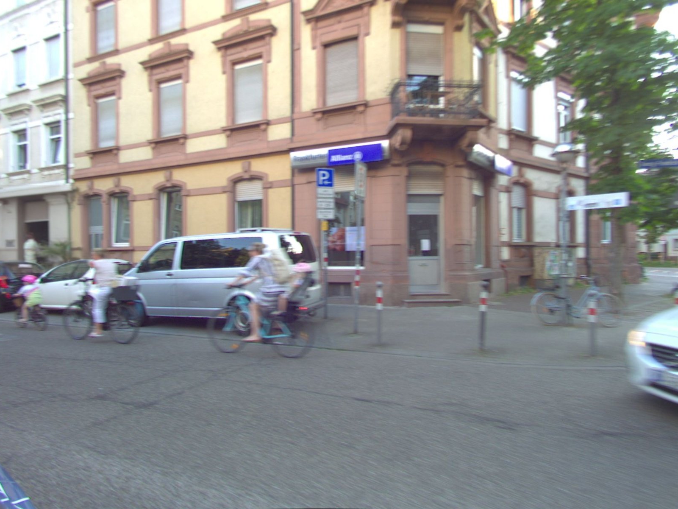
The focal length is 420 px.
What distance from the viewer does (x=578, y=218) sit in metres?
17.7

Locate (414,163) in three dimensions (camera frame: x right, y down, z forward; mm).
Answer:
(2069, -2426, 11734)

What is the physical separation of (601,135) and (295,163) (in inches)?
296

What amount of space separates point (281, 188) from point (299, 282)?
7.35m

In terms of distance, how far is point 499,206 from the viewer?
554 inches

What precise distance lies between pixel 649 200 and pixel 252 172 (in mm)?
10361

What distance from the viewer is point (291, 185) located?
505 inches

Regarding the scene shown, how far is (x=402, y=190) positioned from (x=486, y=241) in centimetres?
386

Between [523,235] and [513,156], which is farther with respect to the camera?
[523,235]

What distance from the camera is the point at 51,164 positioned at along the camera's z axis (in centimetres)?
1779

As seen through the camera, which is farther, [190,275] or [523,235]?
[523,235]

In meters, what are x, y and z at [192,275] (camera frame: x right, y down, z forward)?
(-2.94, 0.41, 8.39)

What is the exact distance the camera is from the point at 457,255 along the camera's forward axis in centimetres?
1165

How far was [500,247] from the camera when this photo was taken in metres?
14.0

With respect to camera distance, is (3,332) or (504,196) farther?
(504,196)

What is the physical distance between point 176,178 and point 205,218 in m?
1.95

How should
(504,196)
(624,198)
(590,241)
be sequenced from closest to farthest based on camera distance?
(624,198), (504,196), (590,241)

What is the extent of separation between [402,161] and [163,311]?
275 inches

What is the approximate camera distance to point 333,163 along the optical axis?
38.0 ft

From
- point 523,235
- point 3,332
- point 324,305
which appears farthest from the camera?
point 523,235

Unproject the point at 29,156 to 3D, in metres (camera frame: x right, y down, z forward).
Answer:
(-13.61, -4.18, 18.02)

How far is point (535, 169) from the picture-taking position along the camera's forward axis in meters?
15.8

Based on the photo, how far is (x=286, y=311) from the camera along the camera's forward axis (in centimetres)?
640
